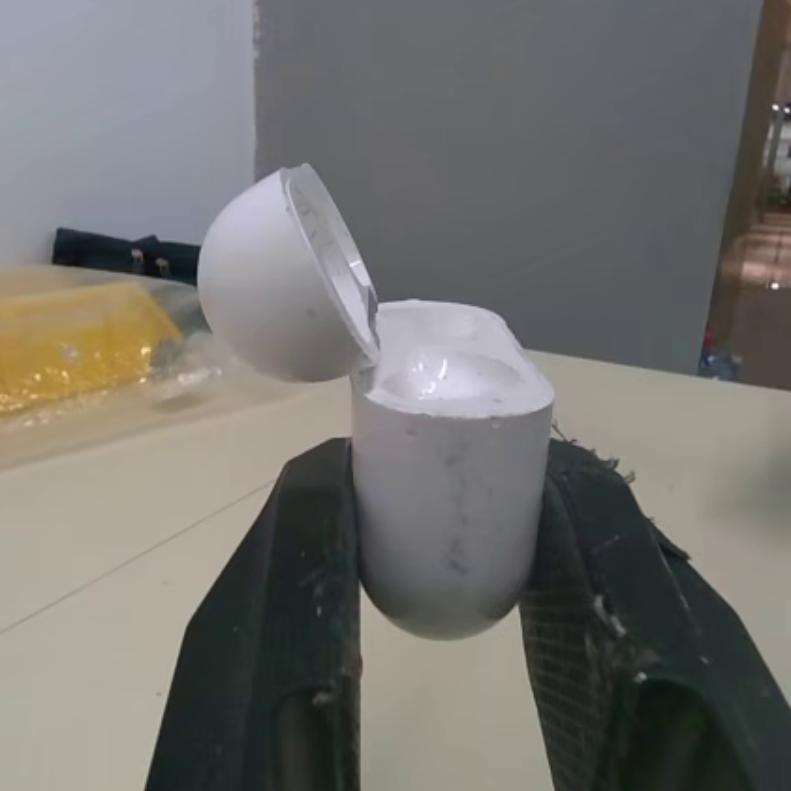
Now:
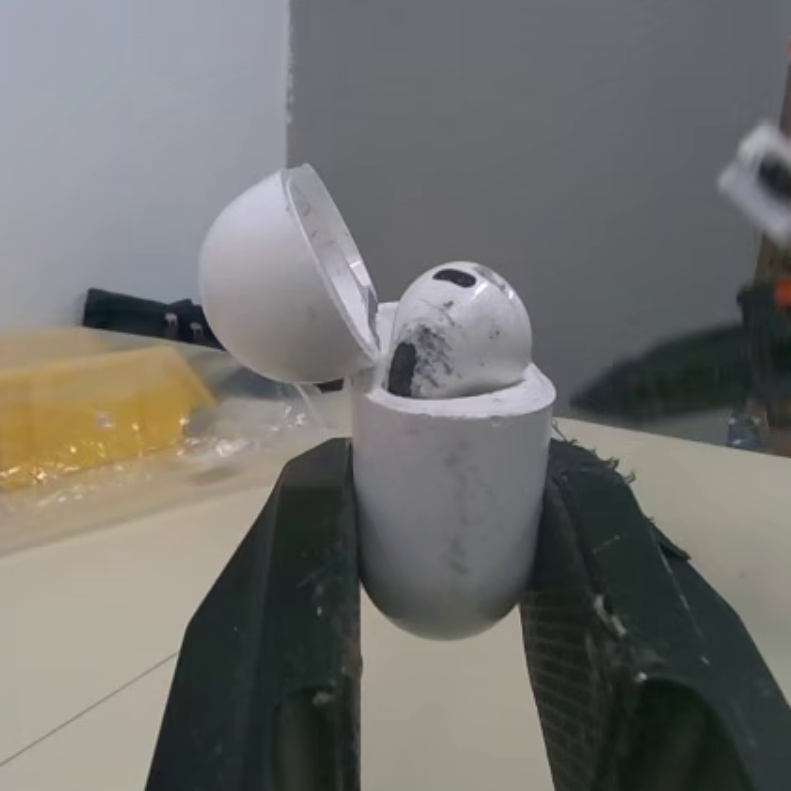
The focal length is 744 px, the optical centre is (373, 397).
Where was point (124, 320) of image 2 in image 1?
[93, 258]
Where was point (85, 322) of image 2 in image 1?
[54, 260]
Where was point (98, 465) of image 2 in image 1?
[63, 392]
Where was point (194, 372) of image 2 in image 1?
[159, 306]
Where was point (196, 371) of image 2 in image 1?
[161, 304]
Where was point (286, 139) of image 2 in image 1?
[254, 76]
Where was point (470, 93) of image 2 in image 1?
[439, 24]
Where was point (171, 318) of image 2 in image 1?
[137, 254]
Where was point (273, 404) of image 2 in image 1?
hidden
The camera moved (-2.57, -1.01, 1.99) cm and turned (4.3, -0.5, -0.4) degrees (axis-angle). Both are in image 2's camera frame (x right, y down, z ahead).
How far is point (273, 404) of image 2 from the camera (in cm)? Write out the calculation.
Match in image 1: hidden, so can't triangulate
Estimated depth ~ 57.7 cm
